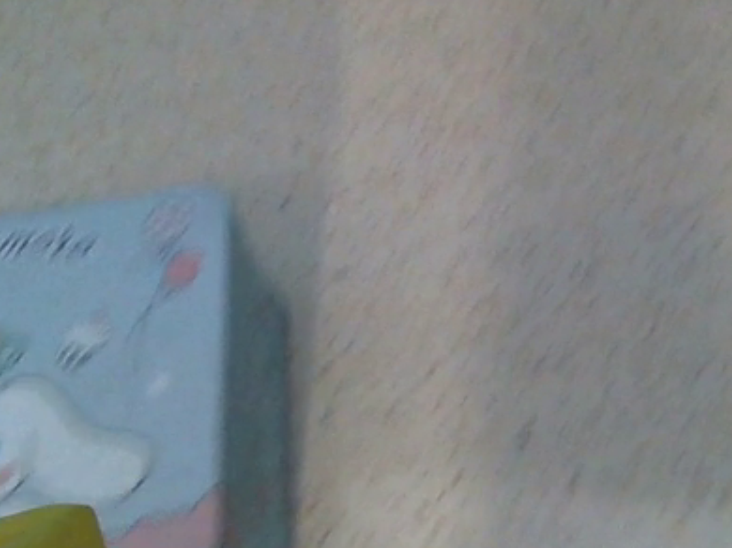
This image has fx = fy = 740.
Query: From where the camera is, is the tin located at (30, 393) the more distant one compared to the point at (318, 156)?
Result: no
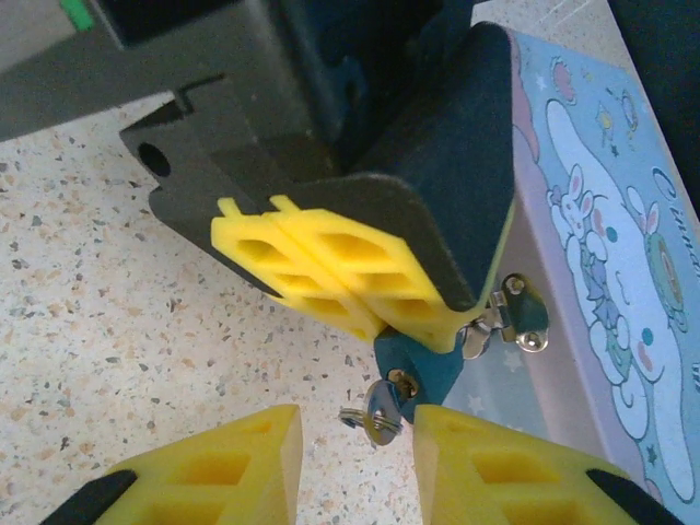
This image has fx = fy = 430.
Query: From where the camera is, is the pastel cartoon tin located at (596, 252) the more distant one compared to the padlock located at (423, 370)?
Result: yes
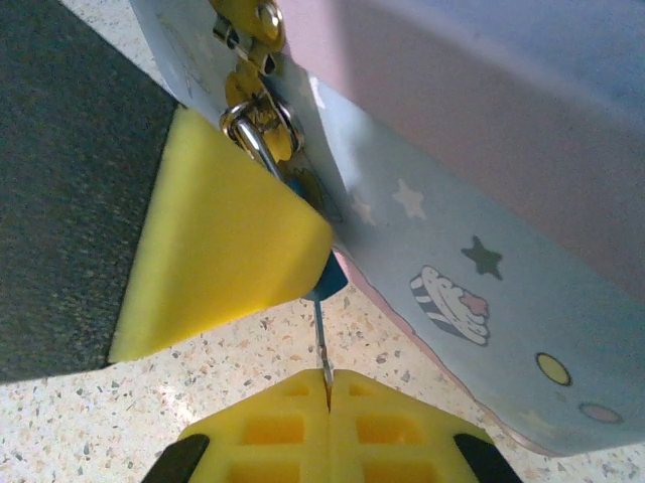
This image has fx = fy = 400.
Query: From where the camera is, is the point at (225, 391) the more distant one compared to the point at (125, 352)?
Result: yes
